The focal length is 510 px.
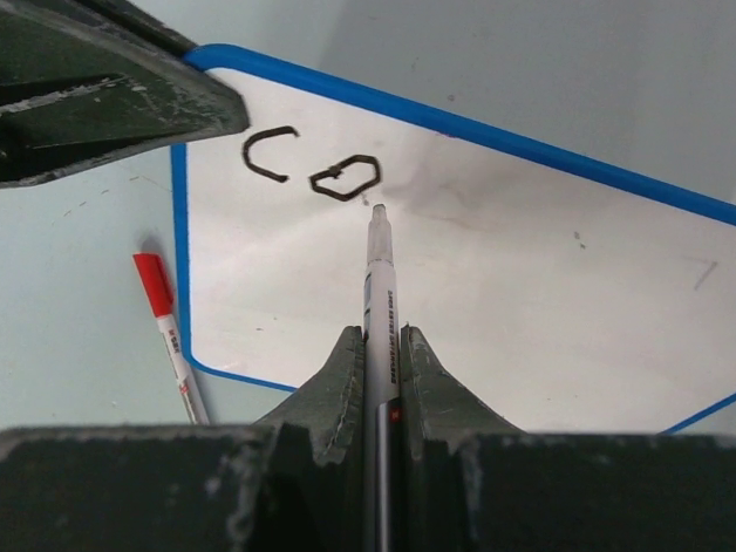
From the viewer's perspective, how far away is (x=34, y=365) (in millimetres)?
320

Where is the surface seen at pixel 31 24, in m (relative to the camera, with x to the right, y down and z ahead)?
(-0.089, -0.067, 0.136)

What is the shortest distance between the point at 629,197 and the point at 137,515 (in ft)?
0.601

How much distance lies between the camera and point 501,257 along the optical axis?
20.5cm

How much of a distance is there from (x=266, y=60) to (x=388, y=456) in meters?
0.121

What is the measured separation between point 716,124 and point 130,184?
414mm

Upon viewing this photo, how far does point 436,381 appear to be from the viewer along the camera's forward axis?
0.098 meters

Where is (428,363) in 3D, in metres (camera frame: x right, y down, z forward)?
(0.013, 0.019, 0.108)

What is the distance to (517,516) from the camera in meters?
0.032

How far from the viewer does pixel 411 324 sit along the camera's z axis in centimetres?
24.2

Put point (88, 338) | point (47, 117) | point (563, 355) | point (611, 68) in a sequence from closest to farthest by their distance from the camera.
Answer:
point (47, 117)
point (563, 355)
point (88, 338)
point (611, 68)

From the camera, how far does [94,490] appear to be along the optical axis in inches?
1.30

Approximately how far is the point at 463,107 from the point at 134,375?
0.919 feet

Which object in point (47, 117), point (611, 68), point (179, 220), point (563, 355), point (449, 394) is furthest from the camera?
point (611, 68)

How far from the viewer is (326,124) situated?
168 millimetres

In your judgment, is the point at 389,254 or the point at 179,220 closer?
the point at 389,254

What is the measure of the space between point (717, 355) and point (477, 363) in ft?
0.370

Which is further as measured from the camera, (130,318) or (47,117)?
(130,318)

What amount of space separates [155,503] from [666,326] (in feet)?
0.786

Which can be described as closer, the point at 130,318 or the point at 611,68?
the point at 130,318

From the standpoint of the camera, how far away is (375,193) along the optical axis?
18.9cm

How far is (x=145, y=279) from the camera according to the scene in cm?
31.7

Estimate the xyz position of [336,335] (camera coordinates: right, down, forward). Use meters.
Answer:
(-0.016, 0.031, 0.262)
